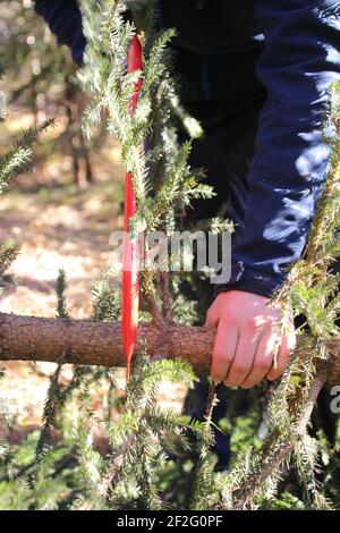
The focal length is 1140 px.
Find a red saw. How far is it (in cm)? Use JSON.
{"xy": [128, 216], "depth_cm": 138.2}
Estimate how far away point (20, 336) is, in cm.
143.8
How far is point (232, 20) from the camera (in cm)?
162.1
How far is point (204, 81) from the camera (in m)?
1.801
